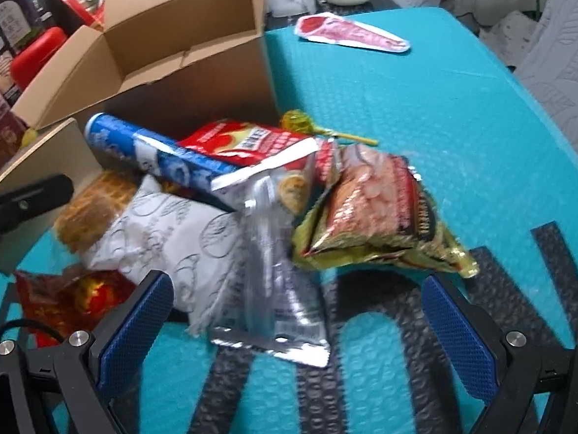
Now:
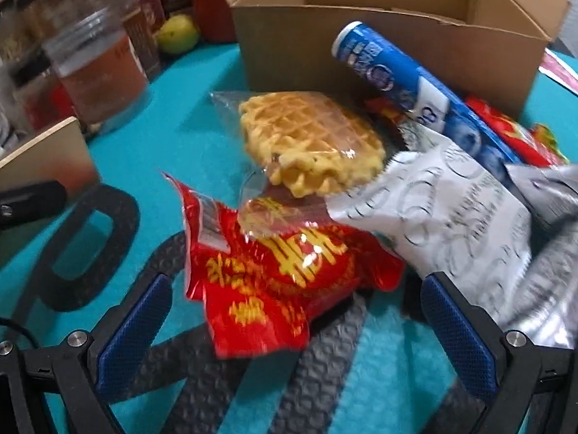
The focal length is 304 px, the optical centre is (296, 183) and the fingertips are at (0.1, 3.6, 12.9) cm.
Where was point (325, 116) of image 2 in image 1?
[98, 193]
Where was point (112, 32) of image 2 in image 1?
out of view
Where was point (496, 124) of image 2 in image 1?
[210, 145]
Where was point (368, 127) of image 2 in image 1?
[130, 187]
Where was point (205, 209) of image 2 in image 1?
[34, 283]
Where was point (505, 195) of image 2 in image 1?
[192, 213]
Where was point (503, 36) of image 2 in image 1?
[216, 58]
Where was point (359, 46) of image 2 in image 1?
[97, 136]
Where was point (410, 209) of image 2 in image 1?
[113, 251]
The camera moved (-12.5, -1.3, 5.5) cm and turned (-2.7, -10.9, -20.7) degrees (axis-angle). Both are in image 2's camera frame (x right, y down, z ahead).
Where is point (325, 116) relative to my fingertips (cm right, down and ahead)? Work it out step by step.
Match in image 1: (98, 193)
Lens distortion: too large to triangulate
Estimated depth ≈ 17.4 cm
Right of the camera = (x − centre x) × depth / focal length = (325 − 296) × 17.4 / 304 = 1.7 cm
Down from the camera = (y − centre y) × depth / focal length = (116 − 183) × 17.4 / 304 = -3.8 cm
From the fingertips = (right, down, depth) − fingertips = (1.7, -3.8, 17.4) − (0.1, 3.6, 12.9) = (1.6, -7.4, 4.5) cm
Between the fingers? no
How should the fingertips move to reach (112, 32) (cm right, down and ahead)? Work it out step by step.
Match in image 1: out of view, so can't triangulate
Estimated depth ≈ 20.6 cm
Right of the camera ≈ -16.2 cm
Down from the camera ≈ -13.3 cm
From the fingertips = (right, down, depth) − fingertips = (-16.2, -13.3, 20.6) − (0.1, 3.6, 12.9) = (-16.3, -16.9, 7.7) cm
Between the fingers? no
